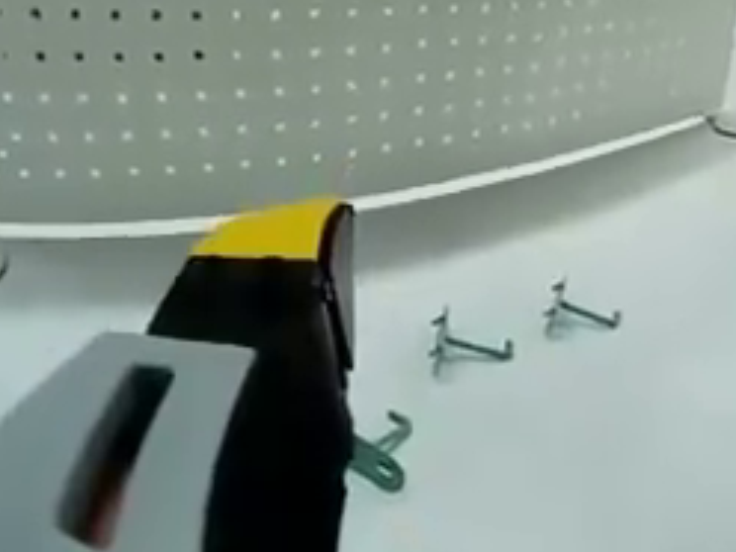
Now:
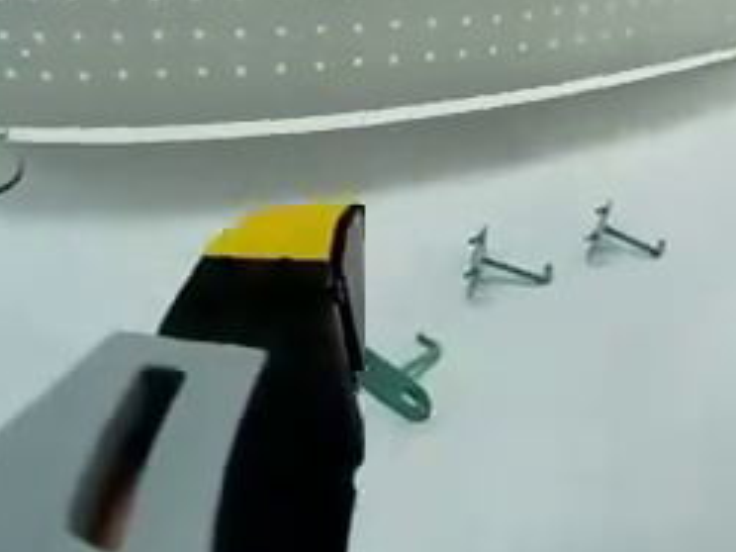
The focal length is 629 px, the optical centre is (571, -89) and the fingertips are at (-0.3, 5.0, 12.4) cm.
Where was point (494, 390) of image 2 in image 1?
[464, 460]
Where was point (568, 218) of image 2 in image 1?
[525, 295]
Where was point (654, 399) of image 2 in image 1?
[618, 461]
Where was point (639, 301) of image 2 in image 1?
[600, 371]
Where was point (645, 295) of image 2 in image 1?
[605, 365]
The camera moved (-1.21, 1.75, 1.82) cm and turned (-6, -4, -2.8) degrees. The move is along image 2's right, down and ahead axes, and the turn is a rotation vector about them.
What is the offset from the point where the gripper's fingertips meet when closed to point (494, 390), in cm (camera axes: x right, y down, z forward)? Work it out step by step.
Match in image 1: (464, 460)
Lens distortion: too large to triangulate
Estimated depth ≈ 20.8 cm
Right of the camera ≈ -3.3 cm
Down from the camera ≈ 20.3 cm
Offset = (right, down, depth) − fingertips = (-3.3, 20.3, 20.8) − (-0.3, 5.0, 12.4) = (-3.0, 15.3, 8.4) cm
Would the fingertips close on that exact spot? no
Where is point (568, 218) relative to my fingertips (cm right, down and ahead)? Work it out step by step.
Match in image 1: (525, 295)
Lens distortion: too large to triangulate
Estimated depth ≈ 33.9 cm
Right of the camera ≈ -0.2 cm
Down from the camera ≈ 18.1 cm
Offset = (right, down, depth) − fingertips = (-0.2, 18.1, 33.9) − (-0.3, 5.0, 12.4) = (0.1, 13.1, 21.5) cm
Would the fingertips close on that exact spot? no
